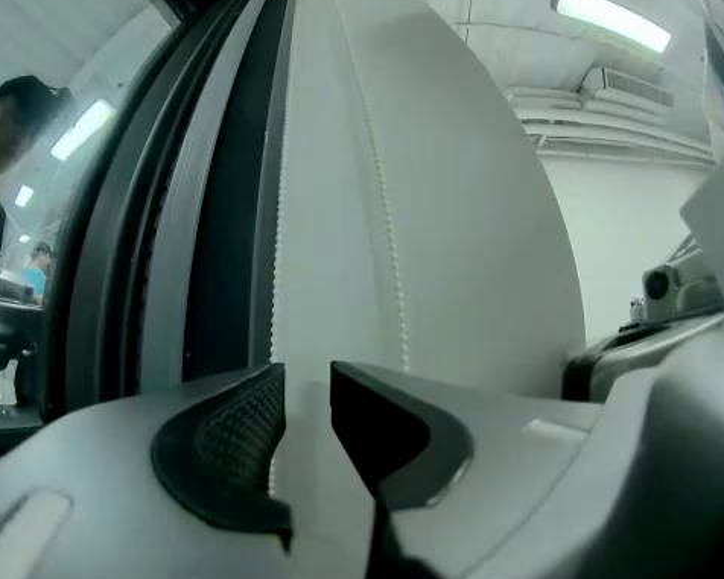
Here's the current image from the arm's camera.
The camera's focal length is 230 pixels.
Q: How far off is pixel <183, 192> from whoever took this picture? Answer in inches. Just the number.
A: 4.2
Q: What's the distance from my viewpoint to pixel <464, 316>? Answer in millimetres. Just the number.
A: 160
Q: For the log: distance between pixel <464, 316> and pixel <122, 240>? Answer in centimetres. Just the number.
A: 22.6
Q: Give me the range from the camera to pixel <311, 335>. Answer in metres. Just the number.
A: 0.152
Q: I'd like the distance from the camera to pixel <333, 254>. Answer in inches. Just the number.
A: 6.1
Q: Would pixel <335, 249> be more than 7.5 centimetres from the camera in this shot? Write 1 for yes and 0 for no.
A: 1
